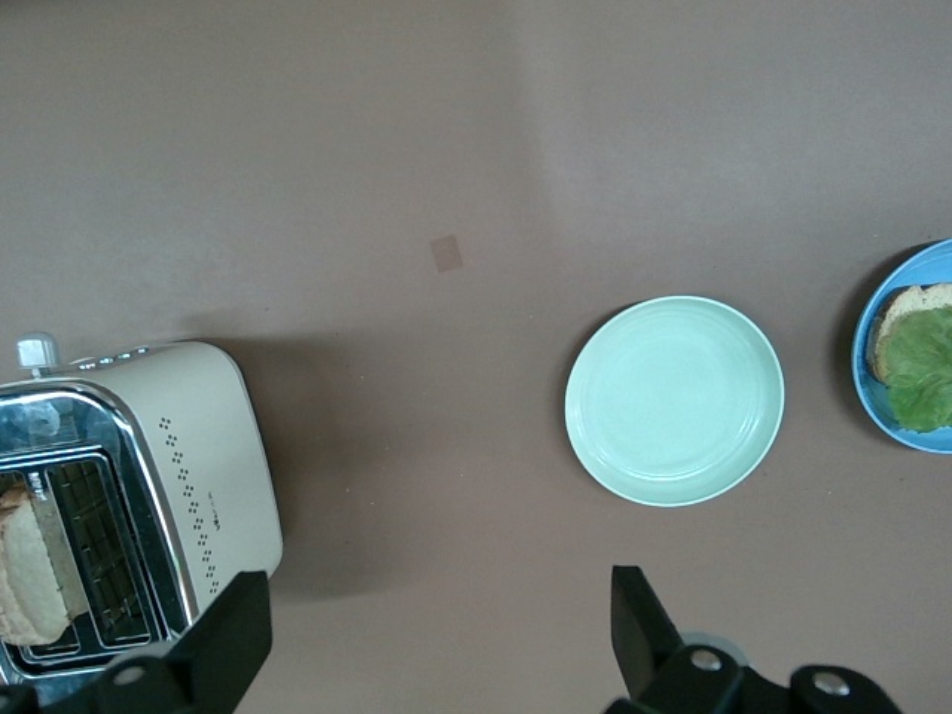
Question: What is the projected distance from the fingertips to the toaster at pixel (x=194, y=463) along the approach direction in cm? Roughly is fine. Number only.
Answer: 27

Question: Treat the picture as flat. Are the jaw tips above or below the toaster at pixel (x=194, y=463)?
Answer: below

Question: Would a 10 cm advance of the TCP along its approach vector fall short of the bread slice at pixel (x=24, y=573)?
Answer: yes

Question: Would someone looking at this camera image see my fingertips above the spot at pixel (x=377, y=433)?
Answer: no

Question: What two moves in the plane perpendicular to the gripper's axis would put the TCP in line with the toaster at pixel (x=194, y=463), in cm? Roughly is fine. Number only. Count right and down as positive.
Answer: (-21, 4)

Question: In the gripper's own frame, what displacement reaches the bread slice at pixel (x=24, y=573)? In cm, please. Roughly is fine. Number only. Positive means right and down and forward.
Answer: (-28, 9, 19)

